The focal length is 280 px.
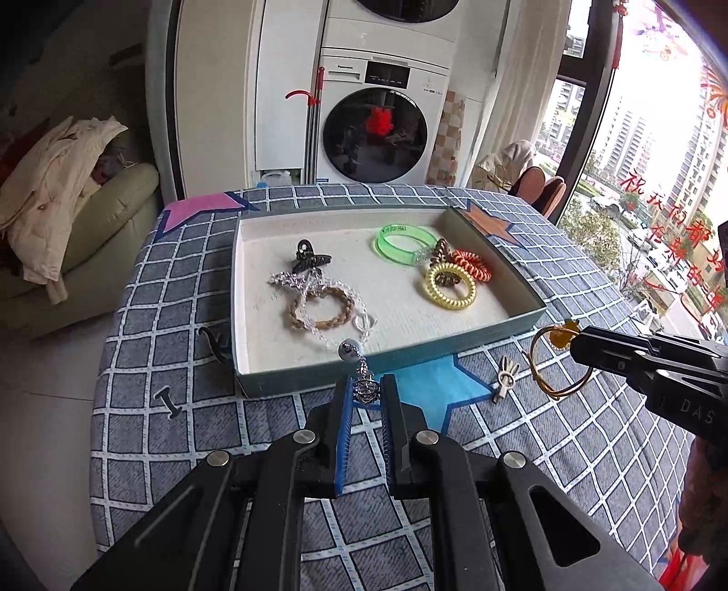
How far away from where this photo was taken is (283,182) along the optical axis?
3.969 ft

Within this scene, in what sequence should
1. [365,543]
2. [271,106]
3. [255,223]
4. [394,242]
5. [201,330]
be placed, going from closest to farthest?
[365,543], [201,330], [255,223], [394,242], [271,106]

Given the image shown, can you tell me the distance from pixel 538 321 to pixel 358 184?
0.368 m

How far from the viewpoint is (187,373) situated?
0.194m

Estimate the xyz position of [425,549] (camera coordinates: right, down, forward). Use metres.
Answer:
(0.037, 0.152, 0.128)

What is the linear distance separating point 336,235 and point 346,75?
3.464 feet

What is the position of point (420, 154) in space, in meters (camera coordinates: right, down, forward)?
(0.267, -0.789, 1.242)

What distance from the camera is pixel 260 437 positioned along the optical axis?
0.170 metres

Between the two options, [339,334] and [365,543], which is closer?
[365,543]

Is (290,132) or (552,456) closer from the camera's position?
(552,456)

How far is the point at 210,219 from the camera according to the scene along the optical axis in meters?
0.349

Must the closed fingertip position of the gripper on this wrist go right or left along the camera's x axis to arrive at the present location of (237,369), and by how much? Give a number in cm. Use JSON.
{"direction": "left", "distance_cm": 8.4}

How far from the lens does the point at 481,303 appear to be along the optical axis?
0.963ft

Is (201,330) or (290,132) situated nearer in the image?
(201,330)

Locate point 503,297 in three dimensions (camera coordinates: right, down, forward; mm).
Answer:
(161, -17, 305)

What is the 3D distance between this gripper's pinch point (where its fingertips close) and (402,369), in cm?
10.0

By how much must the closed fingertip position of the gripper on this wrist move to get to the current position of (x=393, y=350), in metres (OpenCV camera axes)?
(0.019, -0.007, 0.064)

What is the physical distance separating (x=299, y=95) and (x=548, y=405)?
1.335 meters

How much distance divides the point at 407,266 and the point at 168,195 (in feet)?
3.490

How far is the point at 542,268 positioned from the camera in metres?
0.377

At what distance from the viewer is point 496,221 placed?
1.508 feet

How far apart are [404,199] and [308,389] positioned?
37.1 centimetres

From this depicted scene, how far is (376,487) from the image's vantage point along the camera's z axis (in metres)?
0.158

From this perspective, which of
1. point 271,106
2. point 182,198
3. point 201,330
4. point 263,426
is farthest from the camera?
point 271,106

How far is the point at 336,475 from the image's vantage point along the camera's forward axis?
6.3cm

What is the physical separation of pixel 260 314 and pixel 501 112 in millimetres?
1405

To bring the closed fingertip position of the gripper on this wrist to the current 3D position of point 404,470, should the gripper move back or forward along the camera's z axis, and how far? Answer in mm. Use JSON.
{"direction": "back", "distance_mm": 66}
